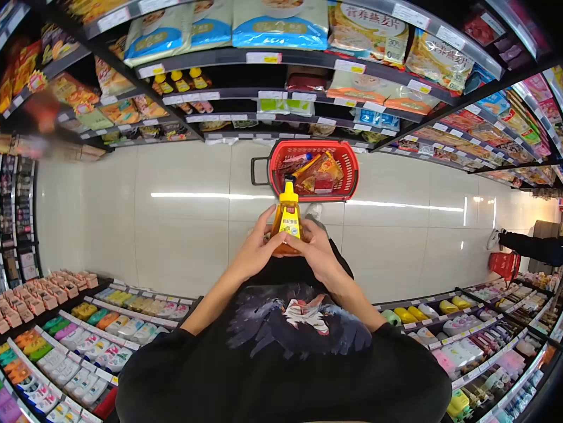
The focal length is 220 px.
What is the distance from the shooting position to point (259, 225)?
0.429 metres

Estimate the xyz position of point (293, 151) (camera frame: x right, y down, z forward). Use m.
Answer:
(0.068, -0.329, 1.160)

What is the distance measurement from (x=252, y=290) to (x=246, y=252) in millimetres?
76

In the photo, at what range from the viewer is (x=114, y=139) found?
3.721 feet

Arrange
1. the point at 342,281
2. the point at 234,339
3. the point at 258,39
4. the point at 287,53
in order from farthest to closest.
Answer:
the point at 287,53
the point at 258,39
the point at 342,281
the point at 234,339

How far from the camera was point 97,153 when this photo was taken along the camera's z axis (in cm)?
114.0

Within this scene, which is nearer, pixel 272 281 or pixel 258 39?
pixel 258 39

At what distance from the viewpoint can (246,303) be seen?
1.136 feet

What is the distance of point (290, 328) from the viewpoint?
286mm

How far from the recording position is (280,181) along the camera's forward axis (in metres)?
1.340

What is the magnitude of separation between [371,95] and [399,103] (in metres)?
0.138

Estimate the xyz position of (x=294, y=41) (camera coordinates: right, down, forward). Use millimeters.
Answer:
(45, -453, 447)

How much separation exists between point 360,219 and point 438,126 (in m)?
0.814

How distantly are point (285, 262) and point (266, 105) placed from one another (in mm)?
734

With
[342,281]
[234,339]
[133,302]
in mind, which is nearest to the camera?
[234,339]

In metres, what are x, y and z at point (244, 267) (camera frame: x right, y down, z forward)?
(-0.067, 0.104, 0.388)

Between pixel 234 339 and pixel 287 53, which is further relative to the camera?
pixel 287 53

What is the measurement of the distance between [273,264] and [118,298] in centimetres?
119.9

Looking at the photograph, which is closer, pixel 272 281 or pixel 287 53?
pixel 287 53

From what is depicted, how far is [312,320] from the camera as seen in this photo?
317mm

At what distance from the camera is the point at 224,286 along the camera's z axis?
374 mm

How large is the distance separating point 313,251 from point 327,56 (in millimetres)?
668

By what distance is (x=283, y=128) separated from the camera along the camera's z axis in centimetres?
130.3
